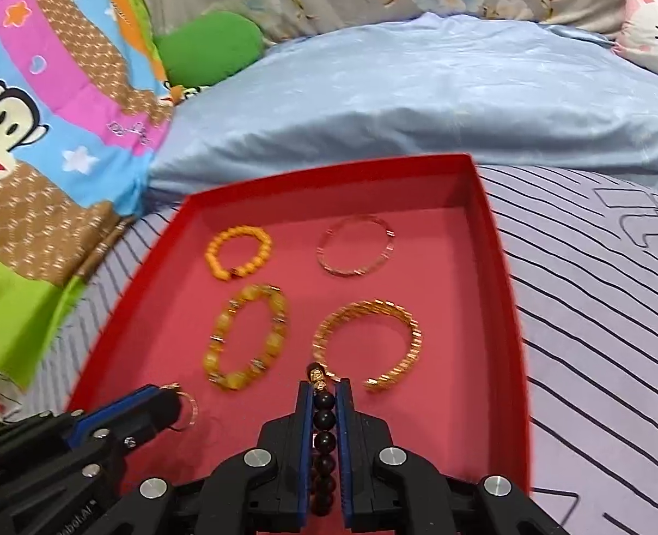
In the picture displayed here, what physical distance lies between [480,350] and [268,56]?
103.1 cm

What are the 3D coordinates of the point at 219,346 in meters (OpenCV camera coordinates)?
(-0.073, 0.051, 0.211)

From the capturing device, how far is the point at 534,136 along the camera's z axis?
0.312m

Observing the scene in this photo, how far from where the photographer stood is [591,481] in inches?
3.74

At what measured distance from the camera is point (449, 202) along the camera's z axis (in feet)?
0.797

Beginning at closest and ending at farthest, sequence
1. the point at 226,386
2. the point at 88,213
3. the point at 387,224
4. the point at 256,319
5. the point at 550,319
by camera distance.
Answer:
1. the point at 550,319
2. the point at 226,386
3. the point at 256,319
4. the point at 387,224
5. the point at 88,213

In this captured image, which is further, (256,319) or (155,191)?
(155,191)

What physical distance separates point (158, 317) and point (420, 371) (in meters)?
0.197

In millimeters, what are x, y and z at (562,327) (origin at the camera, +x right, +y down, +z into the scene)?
(132, 30, 156)

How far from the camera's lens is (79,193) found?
407mm

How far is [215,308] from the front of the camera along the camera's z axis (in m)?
0.239

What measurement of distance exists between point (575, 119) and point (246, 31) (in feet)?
3.261

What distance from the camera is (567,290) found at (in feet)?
0.557

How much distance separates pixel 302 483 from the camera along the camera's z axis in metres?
0.064

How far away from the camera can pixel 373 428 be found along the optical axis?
3.32 inches

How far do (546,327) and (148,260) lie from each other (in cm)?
27.4

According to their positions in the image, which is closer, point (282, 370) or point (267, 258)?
point (282, 370)

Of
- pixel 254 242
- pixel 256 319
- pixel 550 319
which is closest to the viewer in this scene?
pixel 550 319

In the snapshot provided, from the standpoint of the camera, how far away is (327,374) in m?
0.173

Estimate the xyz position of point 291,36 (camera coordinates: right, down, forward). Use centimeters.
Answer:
(-12.1, -78.9, 94.7)

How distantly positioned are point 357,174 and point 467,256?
0.323 ft

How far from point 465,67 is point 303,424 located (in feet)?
1.783

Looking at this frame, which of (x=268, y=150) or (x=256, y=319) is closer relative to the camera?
(x=256, y=319)
